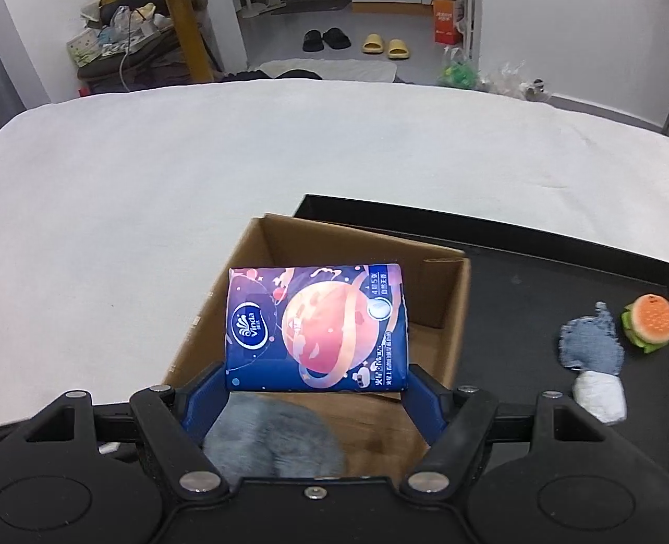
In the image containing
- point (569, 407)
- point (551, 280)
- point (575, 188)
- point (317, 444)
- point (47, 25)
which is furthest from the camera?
point (47, 25)

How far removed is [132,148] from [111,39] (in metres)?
1.107

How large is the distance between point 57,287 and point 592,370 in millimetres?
583

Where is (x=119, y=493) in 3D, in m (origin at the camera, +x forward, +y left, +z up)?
(0.047, 0.034, -0.035)

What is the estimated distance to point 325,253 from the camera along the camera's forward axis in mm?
282

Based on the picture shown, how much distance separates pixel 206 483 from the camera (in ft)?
0.177

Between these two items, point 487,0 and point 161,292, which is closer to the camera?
point 161,292

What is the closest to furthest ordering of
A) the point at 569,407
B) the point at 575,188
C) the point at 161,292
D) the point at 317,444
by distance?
the point at 569,407, the point at 317,444, the point at 161,292, the point at 575,188

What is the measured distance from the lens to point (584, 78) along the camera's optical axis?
3.894 feet

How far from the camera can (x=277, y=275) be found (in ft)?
0.466

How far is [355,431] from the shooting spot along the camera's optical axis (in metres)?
0.268

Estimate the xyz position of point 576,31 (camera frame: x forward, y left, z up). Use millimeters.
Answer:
(1046, -934, 913)

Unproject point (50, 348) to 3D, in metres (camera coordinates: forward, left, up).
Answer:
(0.344, 0.317, -0.085)

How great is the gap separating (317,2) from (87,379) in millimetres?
3127

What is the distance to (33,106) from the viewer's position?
3.918 ft

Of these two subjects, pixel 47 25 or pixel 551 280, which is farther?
pixel 47 25

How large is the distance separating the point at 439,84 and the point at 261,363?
5.005 feet

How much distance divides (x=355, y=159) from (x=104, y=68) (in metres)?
1.281

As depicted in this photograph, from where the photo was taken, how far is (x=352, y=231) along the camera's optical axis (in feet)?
0.851

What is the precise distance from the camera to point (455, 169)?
0.459m

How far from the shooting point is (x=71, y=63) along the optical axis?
117.3 centimetres

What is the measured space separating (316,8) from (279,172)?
8.774ft

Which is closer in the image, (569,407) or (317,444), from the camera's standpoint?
(569,407)
